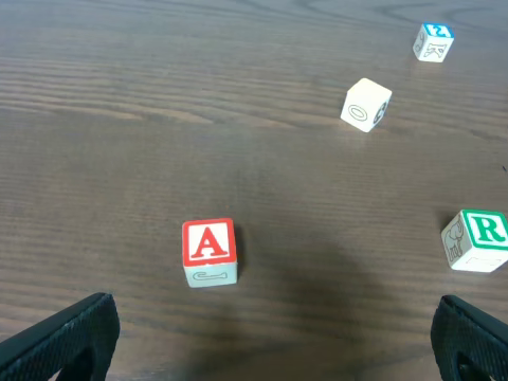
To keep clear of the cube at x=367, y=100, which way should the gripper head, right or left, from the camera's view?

left

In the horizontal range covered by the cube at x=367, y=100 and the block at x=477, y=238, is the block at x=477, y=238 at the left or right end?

right

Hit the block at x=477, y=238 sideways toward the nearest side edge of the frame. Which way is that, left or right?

right

